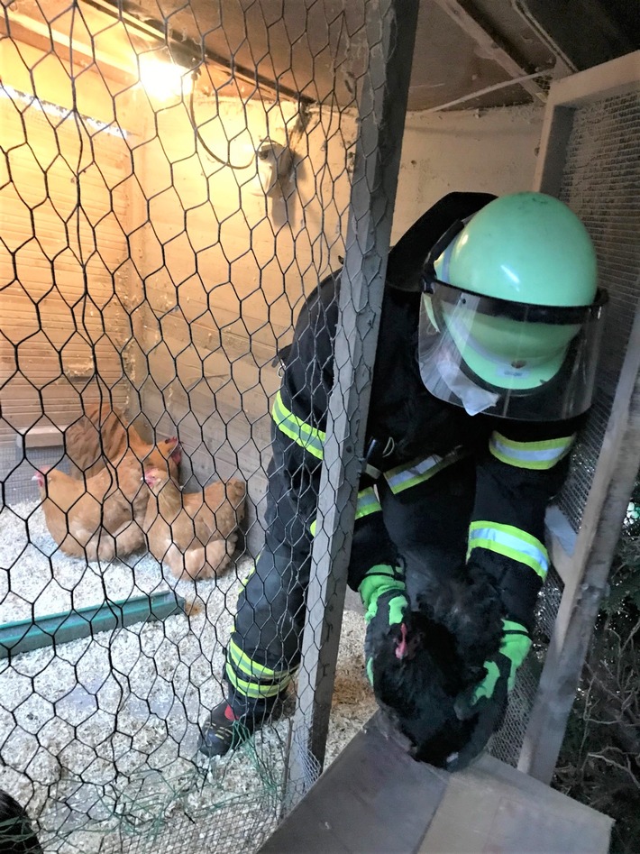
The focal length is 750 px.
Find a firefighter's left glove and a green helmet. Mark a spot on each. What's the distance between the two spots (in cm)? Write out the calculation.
Firefighter's left glove: at (491, 692), depth ~ 118.3 cm
Green helmet: at (513, 293), depth ~ 105.8 cm
Gap in the image plane ~ 61.0 cm
Depth gap = 118.3 - 105.8 = 12.5 cm
Distance = sqrt(gap in the image plane**2 + depth gap**2) = sqrt(61.0**2 + 12.5**2) = 62.3 cm
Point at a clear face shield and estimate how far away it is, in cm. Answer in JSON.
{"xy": [507, 353], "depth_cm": 111.8}
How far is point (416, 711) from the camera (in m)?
1.143
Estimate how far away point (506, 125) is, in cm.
172.9
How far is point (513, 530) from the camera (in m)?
1.269
